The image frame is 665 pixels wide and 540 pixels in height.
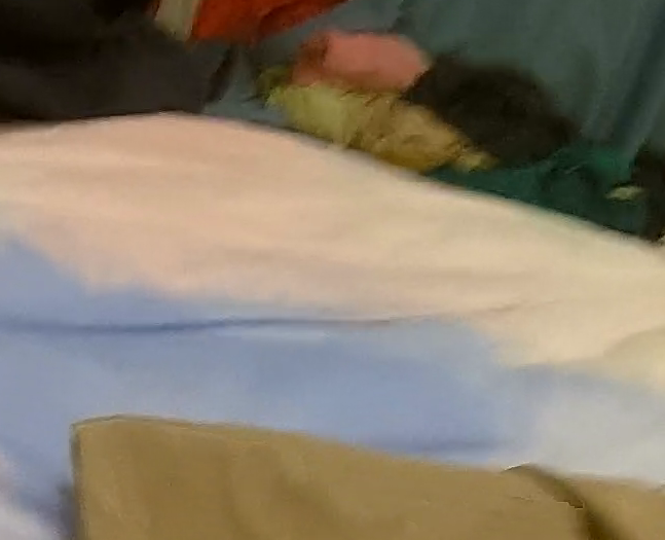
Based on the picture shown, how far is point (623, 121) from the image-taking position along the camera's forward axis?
181.2 centimetres

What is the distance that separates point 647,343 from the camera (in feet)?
1.622

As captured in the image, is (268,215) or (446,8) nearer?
(268,215)

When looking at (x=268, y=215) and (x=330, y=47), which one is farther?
(x=330, y=47)

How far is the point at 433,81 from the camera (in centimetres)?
156.2

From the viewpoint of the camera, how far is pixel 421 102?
1522mm

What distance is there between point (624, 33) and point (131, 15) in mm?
1495

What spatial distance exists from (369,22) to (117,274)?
1.399 m

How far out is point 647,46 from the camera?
175.5 centimetres

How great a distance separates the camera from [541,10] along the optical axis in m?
1.695

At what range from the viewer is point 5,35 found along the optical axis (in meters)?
0.495

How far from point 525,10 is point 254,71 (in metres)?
0.636

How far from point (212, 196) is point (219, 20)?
0.949m

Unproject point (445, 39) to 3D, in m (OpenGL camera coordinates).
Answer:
(0.249, 0.537, -1.701)

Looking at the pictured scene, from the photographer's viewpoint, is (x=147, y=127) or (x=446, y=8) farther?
(x=446, y=8)

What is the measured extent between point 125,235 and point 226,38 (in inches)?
41.14

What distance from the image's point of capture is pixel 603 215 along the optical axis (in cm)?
132.9

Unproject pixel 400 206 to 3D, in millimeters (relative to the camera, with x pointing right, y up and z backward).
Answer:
(51, 50, -589)

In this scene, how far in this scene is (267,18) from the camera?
1.352m

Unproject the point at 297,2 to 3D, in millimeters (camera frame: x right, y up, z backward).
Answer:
(-64, 487, -1330)

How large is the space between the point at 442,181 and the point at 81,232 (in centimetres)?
101.2
